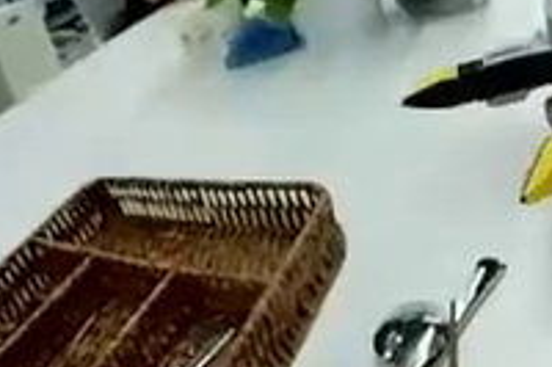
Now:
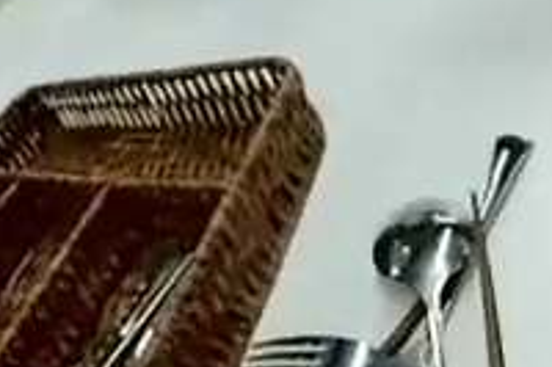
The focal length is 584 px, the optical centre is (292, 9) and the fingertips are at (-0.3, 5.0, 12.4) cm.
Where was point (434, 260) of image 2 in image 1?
[418, 348]
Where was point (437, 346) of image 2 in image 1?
out of view
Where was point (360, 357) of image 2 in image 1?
out of view
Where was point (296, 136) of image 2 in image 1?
[325, 247]
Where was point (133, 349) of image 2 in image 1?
out of view
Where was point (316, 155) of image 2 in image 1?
[337, 262]
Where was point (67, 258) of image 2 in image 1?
[136, 324]
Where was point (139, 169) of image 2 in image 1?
[191, 258]
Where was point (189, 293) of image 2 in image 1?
[236, 356]
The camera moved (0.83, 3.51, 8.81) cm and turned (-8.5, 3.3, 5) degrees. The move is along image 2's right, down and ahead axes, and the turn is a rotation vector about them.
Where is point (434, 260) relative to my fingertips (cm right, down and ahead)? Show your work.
Match in image 1: (418, 348)
Lens distortion: too large to triangulate
Estimated depth ~ 22.1 cm
Right of the camera ~ 5.8 cm
Down from the camera ~ 10.4 cm
From the fingertips = (right, down, depth) - fingertips = (5.8, 10.4, 22.1) - (-0.3, 5.0, 12.4) = (6.1, 5.4, 9.7) cm
Would the fingertips close on that exact spot? no
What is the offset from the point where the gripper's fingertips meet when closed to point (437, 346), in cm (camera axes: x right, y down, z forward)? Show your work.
Match in image 1: out of view, so can't triangulate
Estimated depth ~ 18.7 cm
Right of the camera ~ 5.4 cm
Down from the camera ~ 12.6 cm
From the fingertips = (right, down, depth) - fingertips = (5.4, 12.6, 18.7) - (-0.3, 5.0, 12.4) = (5.7, 7.6, 6.3) cm
Would the fingertips close on that exact spot? no
